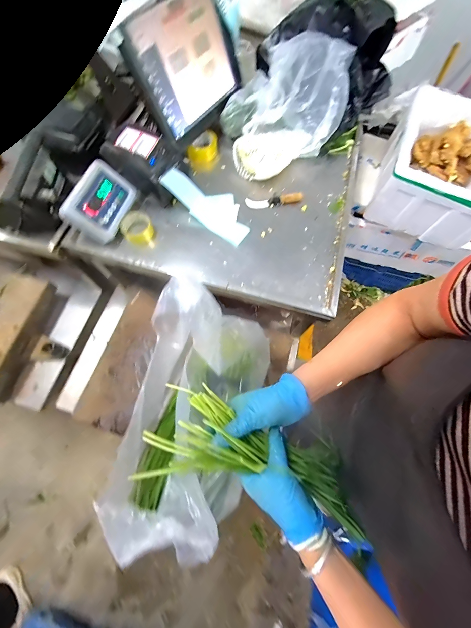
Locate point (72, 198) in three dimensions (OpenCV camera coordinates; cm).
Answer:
(-42.9, -31.0, 67.2)

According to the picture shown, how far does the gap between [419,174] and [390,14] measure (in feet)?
1.71

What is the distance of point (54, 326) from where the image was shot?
3.342ft

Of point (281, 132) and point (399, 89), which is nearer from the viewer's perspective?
point (281, 132)

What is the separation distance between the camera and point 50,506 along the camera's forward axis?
4.030ft

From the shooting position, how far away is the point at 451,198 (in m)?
0.77

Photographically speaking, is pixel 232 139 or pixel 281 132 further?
pixel 232 139

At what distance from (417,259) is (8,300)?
63.21 inches

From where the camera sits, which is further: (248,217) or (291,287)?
(248,217)

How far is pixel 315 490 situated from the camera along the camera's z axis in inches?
16.75

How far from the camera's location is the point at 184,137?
33.17 inches

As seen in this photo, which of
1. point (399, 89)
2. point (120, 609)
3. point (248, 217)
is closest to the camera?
point (248, 217)

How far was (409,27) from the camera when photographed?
95.8 centimetres

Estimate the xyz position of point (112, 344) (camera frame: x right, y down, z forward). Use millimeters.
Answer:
(-415, 97, 900)

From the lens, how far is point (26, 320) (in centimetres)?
87.3

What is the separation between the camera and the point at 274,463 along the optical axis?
1.252ft

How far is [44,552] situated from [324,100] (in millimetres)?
2058

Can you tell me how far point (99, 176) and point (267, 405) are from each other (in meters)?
0.75

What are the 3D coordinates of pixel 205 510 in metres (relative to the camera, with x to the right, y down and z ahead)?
(-0.056, 0.371, 0.533)

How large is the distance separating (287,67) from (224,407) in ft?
3.23

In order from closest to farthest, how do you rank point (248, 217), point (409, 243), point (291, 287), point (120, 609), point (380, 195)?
1. point (291, 287)
2. point (248, 217)
3. point (380, 195)
4. point (409, 243)
5. point (120, 609)

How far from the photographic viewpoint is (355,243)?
45.56 inches

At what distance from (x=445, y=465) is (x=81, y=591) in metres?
1.57
